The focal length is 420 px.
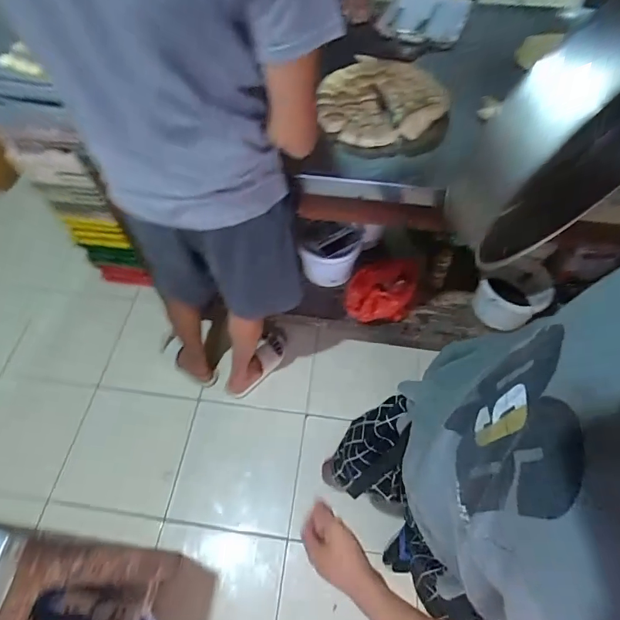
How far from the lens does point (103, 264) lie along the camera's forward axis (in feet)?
5.525

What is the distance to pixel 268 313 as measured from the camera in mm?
1185

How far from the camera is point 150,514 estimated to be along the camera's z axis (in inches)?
53.15

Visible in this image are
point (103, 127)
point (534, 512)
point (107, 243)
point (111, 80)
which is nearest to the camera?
point (534, 512)

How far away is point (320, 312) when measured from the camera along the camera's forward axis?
4.928 feet

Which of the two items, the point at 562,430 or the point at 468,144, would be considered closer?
the point at 562,430

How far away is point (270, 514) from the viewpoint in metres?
1.359

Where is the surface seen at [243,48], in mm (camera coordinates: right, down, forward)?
(-85, -337, 535)

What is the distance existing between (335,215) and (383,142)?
19.8 centimetres

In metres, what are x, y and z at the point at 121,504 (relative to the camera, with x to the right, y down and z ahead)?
(-0.612, 0.631, 1.348)

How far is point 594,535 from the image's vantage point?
203 mm

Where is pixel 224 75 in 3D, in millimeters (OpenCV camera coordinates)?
(-118, -323, 572)

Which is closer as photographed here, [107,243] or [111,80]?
[111,80]

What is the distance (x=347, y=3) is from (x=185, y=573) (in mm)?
1697

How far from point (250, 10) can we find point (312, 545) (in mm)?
678

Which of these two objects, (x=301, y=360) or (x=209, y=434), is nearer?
(x=209, y=434)

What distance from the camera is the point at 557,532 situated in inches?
8.67

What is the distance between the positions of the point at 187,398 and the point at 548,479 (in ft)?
4.785

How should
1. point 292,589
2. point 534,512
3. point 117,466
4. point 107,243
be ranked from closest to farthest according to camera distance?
point 534,512
point 292,589
point 117,466
point 107,243

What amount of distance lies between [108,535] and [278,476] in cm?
54.9

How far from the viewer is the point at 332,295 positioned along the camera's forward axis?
4.894 feet

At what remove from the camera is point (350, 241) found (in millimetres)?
1403

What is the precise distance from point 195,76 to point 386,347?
1.312 meters
